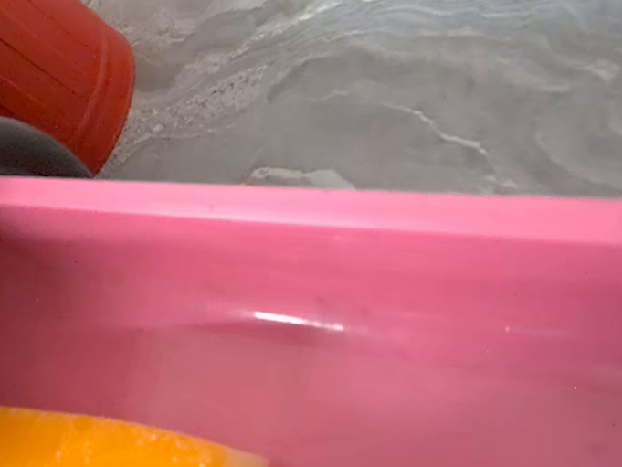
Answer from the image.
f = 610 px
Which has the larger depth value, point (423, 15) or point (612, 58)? Point (423, 15)
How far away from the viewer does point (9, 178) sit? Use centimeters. Around 10.7 cm
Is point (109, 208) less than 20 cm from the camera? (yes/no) Yes
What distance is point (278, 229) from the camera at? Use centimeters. Around 9.5 cm
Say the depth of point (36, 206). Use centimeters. Around 10.3 cm
